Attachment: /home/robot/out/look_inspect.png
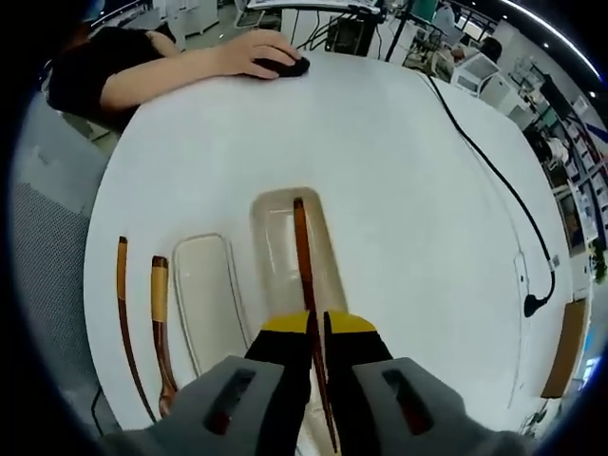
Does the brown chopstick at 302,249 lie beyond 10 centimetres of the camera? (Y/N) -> Y
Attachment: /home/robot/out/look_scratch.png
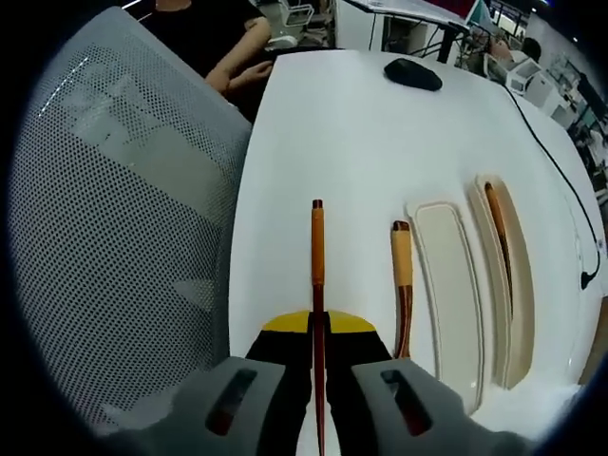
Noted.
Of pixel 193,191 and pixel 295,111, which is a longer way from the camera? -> pixel 295,111
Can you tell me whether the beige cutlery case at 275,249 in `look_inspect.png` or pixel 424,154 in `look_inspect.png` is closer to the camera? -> The nearer one is the beige cutlery case at 275,249 in `look_inspect.png`.
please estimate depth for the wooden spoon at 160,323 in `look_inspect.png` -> Estimated at 11.1 centimetres.
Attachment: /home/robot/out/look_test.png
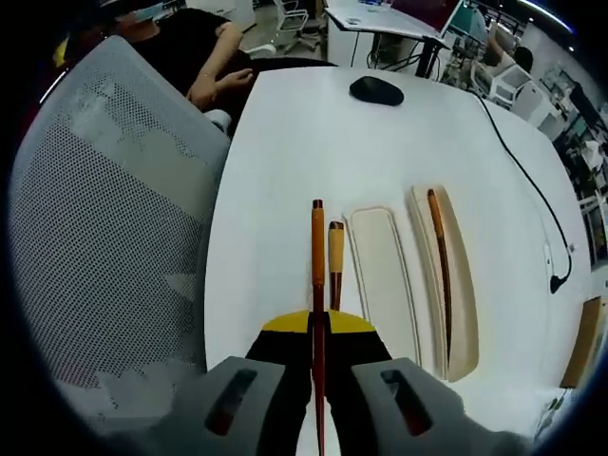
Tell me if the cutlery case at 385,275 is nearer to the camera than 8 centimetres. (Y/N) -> N
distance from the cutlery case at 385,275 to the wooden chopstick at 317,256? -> roughly 9.9 centimetres
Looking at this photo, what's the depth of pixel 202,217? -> I'd estimate 24.8 centimetres.
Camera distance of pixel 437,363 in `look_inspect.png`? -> 12.6 centimetres from the camera.
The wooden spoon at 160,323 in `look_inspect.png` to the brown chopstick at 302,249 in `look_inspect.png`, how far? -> Looks like 13.7 centimetres.
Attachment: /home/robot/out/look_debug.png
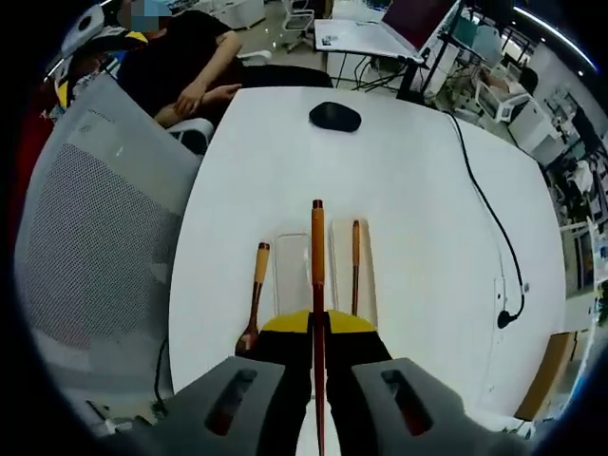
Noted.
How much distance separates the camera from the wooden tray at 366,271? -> It's 25.3 centimetres away.
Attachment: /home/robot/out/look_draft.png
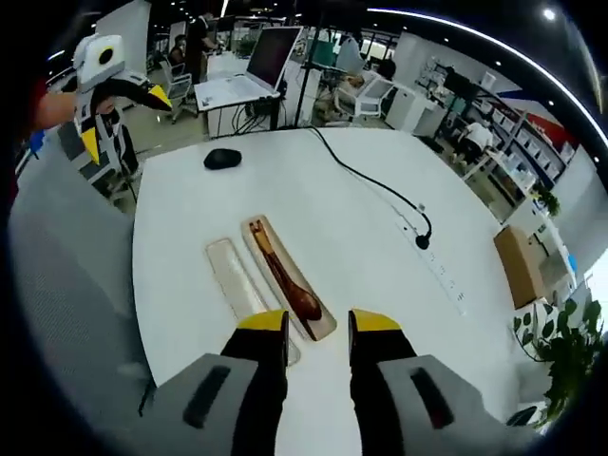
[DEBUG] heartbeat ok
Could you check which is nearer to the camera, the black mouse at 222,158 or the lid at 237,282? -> That's the lid.
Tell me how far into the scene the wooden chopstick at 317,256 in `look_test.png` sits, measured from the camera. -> I'd estimate 13.5 centimetres.
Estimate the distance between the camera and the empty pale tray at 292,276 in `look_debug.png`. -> It's about 25.7 centimetres away.
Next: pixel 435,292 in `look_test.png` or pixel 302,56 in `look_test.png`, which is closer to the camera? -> I'd say pixel 435,292 in `look_test.png`.
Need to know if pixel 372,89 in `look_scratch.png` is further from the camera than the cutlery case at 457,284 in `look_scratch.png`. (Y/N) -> Y
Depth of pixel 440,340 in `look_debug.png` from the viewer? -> 22.5 centimetres.
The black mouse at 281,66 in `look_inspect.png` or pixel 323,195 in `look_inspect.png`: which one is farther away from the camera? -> The black mouse at 281,66 in `look_inspect.png`.
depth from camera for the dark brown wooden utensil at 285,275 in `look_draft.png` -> Estimated at 30.8 centimetres.
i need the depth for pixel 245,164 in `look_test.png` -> About 25.7 centimetres.
